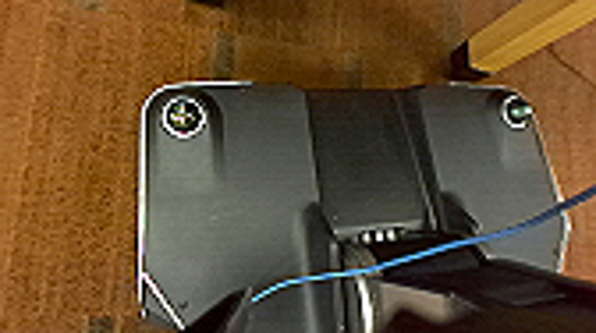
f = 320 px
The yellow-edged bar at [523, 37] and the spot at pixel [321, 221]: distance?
66.1 centimeters or so.
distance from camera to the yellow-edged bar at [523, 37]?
About 71.3 centimeters from the camera.
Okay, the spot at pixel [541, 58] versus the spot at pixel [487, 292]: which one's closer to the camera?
the spot at pixel [487, 292]
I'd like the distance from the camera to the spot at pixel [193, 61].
Estimated at 73.3 centimeters.
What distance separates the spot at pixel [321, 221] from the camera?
Looks like 41.7 centimeters.
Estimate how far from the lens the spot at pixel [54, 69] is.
I'd estimate 66.7 centimeters.
